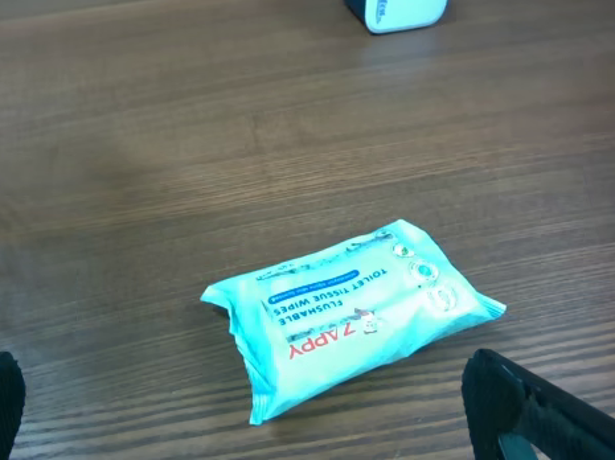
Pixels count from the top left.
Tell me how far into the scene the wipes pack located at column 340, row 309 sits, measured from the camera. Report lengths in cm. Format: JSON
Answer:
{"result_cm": 20.6}
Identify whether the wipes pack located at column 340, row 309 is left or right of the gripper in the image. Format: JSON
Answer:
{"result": "right"}
